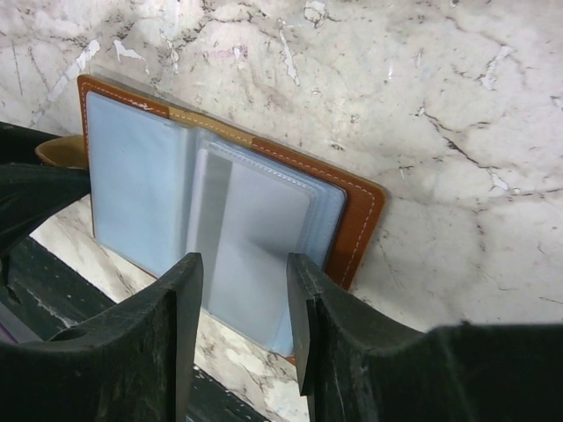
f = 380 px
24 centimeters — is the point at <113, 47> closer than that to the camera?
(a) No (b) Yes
(b) Yes
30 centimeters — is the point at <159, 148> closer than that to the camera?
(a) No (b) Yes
(b) Yes
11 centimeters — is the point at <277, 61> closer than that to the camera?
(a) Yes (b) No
(b) No
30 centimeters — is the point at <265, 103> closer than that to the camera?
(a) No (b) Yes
(b) Yes
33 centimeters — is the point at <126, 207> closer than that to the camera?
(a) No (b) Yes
(b) Yes
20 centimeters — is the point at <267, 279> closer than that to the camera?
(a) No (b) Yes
(b) Yes
